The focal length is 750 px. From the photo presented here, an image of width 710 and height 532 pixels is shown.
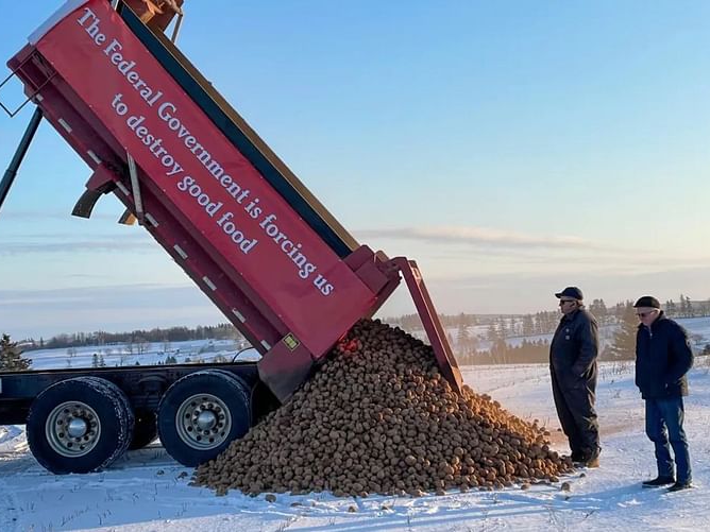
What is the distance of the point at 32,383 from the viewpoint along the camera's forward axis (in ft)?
27.2

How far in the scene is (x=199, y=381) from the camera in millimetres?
7596

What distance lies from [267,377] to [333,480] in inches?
57.6

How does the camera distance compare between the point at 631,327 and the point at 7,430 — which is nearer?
the point at 7,430

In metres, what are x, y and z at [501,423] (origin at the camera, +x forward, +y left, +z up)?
(7.12, -1.37, -1.48)

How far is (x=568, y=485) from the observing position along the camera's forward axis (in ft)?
20.3

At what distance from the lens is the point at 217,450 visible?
747 cm

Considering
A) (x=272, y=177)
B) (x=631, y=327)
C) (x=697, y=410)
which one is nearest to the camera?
(x=272, y=177)

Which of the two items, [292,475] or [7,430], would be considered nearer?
[292,475]

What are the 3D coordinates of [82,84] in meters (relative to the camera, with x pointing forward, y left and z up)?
(7.46, 2.74, 1.82)

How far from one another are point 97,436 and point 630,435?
18.9ft

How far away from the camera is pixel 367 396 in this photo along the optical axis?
22.5ft

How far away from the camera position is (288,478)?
251 inches

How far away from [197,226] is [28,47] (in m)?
2.56

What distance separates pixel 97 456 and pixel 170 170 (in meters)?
3.03

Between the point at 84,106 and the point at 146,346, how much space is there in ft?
123

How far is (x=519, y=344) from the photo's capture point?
37.0 m

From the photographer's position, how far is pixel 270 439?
685cm

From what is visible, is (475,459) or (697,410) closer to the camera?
(475,459)

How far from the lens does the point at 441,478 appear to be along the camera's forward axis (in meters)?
6.30

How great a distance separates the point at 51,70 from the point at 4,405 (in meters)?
3.81

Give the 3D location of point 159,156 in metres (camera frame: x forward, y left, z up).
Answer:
(7.41, 1.94, 1.09)

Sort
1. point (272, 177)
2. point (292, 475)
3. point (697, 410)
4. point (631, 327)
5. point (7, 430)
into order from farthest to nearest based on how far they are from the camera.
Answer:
point (631, 327)
point (7, 430)
point (697, 410)
point (272, 177)
point (292, 475)
